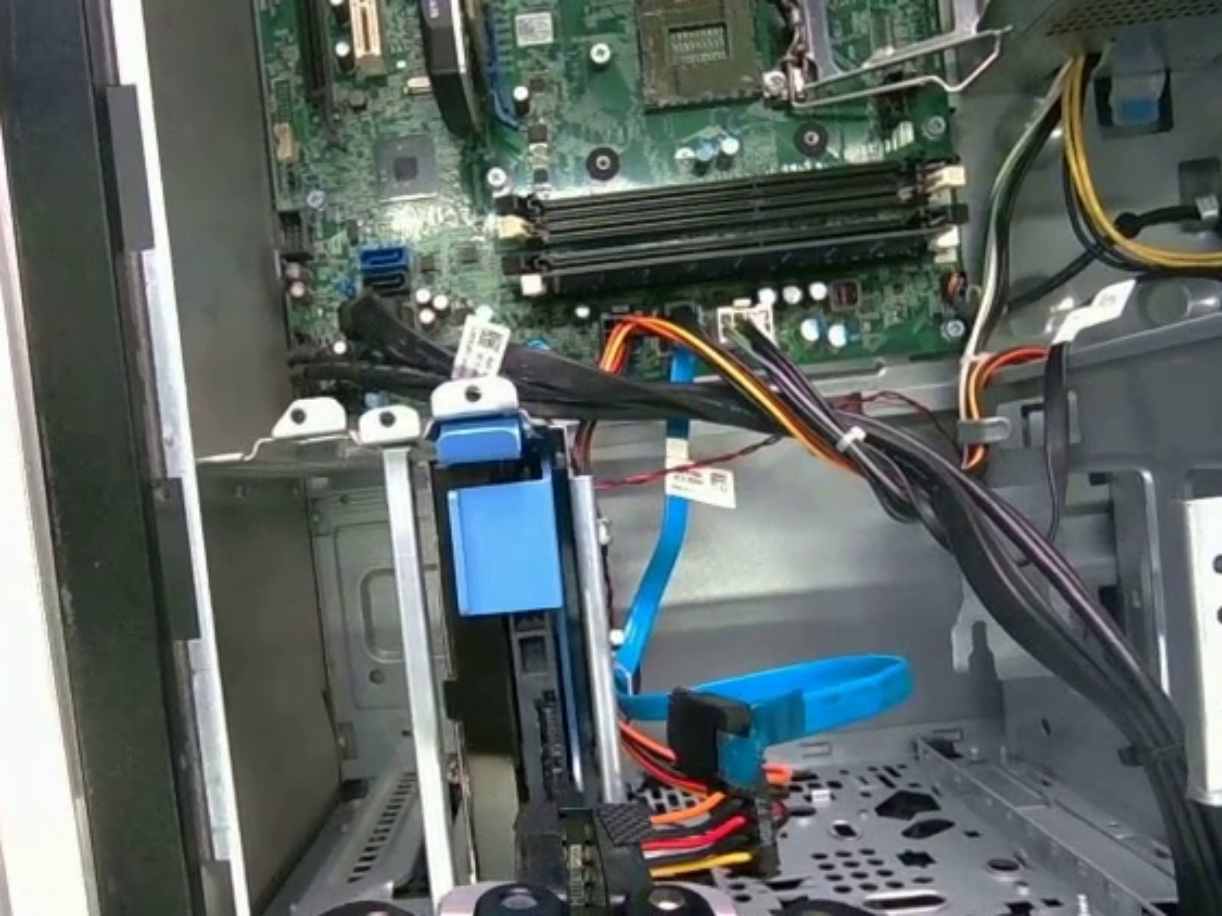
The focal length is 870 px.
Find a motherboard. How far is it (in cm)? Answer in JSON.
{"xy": [558, 157], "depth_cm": 31.3}
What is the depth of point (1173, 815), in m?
0.193
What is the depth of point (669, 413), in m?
0.264
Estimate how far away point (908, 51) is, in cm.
29.4
